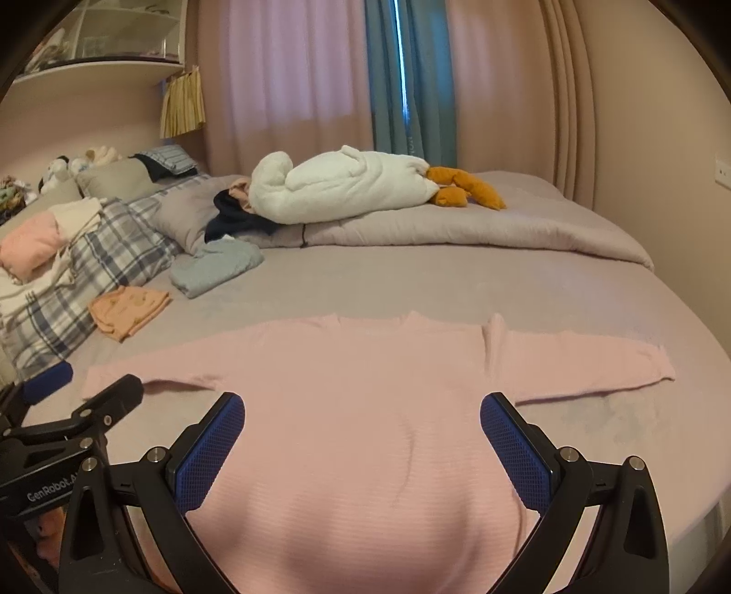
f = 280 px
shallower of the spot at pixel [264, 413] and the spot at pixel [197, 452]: the spot at pixel [197, 452]
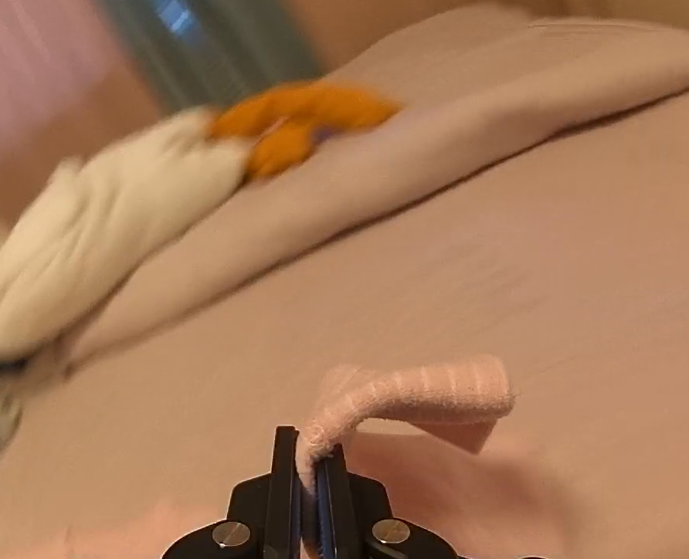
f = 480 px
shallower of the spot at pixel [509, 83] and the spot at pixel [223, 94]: the spot at pixel [509, 83]
